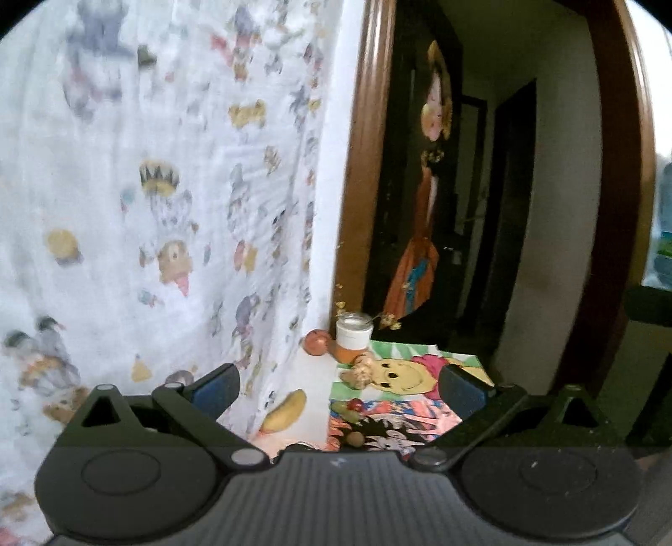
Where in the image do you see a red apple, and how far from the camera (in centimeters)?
[315, 342], 72.5 centimeters

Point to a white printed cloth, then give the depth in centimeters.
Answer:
(168, 210), 16.7 centimeters

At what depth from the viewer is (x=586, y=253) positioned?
0.963 m

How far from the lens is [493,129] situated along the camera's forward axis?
83.84 inches

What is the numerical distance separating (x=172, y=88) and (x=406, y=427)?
22.89 inches

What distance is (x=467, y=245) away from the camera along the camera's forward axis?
2320mm

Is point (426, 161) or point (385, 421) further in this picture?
point (426, 161)

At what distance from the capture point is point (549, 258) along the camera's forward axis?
50.67 inches

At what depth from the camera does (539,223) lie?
1.415m

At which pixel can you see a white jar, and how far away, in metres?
(353,332), 0.692 metres

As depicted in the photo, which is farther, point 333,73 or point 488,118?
point 488,118

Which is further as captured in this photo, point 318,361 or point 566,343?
point 566,343

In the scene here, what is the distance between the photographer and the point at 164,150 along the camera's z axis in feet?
0.497

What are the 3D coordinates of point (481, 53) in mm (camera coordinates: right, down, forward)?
(1121, -1872, 1734)

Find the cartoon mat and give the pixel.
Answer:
(416, 378)

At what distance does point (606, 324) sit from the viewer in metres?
0.737

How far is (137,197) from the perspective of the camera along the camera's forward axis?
140 millimetres

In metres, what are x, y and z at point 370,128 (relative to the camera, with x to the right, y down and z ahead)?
(0.072, -0.375, 0.647)

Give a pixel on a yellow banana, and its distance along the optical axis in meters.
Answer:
(284, 412), 0.492 meters

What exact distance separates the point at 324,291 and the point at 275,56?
571 millimetres

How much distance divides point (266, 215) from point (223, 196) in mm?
95

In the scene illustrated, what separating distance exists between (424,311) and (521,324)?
1.902 ft

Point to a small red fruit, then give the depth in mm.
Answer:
(356, 404), 547 mm
